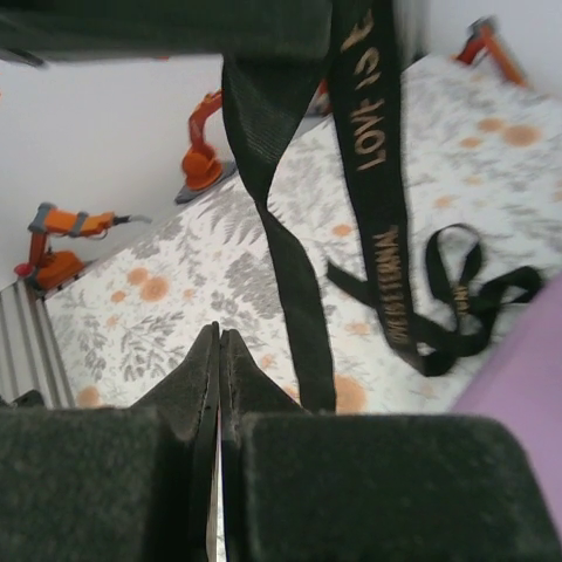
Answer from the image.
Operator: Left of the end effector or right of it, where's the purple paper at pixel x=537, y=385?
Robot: right
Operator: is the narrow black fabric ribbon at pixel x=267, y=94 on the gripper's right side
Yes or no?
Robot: yes
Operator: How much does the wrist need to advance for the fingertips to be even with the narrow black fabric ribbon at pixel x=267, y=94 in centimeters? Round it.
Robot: 3 cm
